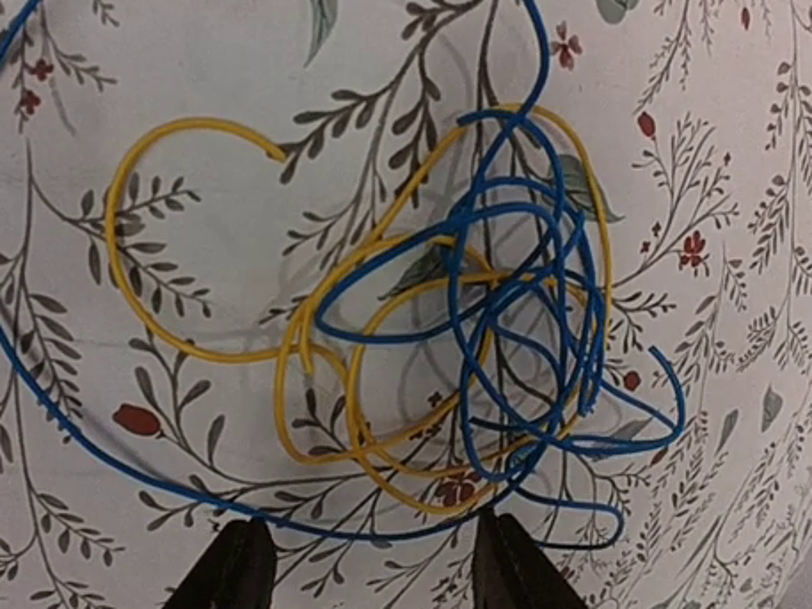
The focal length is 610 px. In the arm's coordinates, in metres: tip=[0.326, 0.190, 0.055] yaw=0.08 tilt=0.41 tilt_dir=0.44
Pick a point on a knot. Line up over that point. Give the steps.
Knot: pixel (501, 309)
Going straight down, the gripper lands at: (289, 405)
Offset right in the picture ≈ 0.056 m
Offset up in the picture ≈ 0.014 m
Picture right, in the arm's axes = (cos(yaw), sin(yaw)) = (cos(0.08), sin(0.08)) = (0.997, 0.080)
Picture up, in the arm's axes = (-sin(yaw), cos(yaw)) = (-0.080, 0.997)
Move = offset right * picture right + offset up * picture up = 0.056 * (0.997, 0.080) + 0.014 * (-0.080, 0.997) = (0.055, 0.018) m
New position = tip + move = (0.326, 0.190) + (0.055, 0.018) = (0.381, 0.208) m
Length of the move = sqrt(0.055^2 + 0.018^2) = 0.058 m
Lined up before the move (within 0.02 m)? 0.058 >= 0.02, so no
